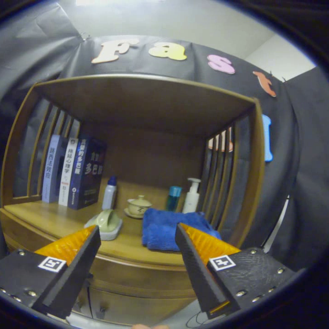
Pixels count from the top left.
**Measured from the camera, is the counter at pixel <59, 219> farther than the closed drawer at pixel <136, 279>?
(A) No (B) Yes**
(B) Yes

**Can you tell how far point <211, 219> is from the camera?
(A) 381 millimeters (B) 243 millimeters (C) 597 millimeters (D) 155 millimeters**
(A) 381 millimeters

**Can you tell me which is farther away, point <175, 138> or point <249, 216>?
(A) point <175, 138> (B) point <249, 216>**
(A) point <175, 138>

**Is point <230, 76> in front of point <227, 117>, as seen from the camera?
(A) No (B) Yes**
(A) No

